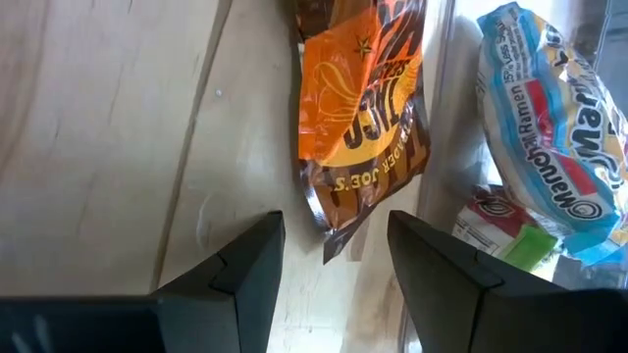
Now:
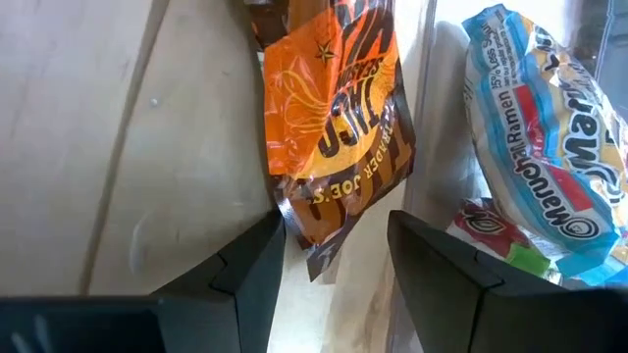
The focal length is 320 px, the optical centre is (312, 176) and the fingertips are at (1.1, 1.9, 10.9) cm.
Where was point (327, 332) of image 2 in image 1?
[352, 305]
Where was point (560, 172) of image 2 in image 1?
[568, 160]
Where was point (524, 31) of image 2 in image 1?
[536, 29]
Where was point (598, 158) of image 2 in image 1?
[600, 148]
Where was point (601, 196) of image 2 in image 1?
[605, 182]
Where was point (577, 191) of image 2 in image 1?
[583, 178]
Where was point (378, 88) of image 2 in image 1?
[400, 90]
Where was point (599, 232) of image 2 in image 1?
[602, 214]
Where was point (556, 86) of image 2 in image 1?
[565, 81]
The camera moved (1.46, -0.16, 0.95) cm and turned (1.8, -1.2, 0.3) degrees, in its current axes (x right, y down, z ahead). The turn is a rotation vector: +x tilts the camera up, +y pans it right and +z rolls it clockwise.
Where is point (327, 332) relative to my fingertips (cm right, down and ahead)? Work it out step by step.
In image 1: (352, 305)
Lens distortion: small
Without the rotation = (352, 305) rotated by (-1.8, 1.2, -0.3) degrees = (360, 317)
Disparity in x = 360 - 327 = 33 px
Pixels from centre = 360 - 312 = 48 px
Depth = (focal length · move right - pixels from centre · move ahead) / disparity = (320 · 1.46 - 48 · 0.95) / 33 = (467.2 - 45.6) / 33 = 421.6 / 33 = 12.8 cm
Right of the camera = (x - centre x) · depth / focal length = (327 - 312) · 12.8 / 320 = 0.6 cm
Down from the camera = (y - centre y) · depth / focal length = (332 - 176) · 12.8 / 320 = 6.2 cm
From the fingertips = (right, down, depth) - fingertips = (0.6, 6.2, 12.8) - (1.1, 1.9, 10.9) = (-0.5, 4.3, 1.9) cm
Would closing now pinch that exact spot? no
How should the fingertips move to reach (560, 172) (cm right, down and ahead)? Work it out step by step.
In image 1: (568, 160)
Lens distortion: small
Without the rotation = (568, 160) rotated by (-1.8, 1.2, -0.3) degrees = (579, 168)
Disparity in x = 579 - 560 = 19 px
Pixels from centre = 579 - 312 = 267 px
Depth = (focal length · move right - pixels from centre · move ahead) / disparity = (320 · 1.46 - 267 · 0.95) / 19 = (467.2 - 253.65) / 19 = 213.55 / 19 = 11.2 cm
Right of the camera = (x - centre x) · depth / focal length = (560 - 312) · 11.2 / 320 = 8.7 cm
Down from the camera = (y - centre y) · depth / focal length = (172 - 176) · 11.2 / 320 = -0.1 cm
From the fingertips = (right, down, depth) - fingertips = (8.7, -0.1, 11.2) - (1.1, 1.9, 10.9) = (7.6, -2.0, 0.3) cm
Would closing now pinch that exact spot? no
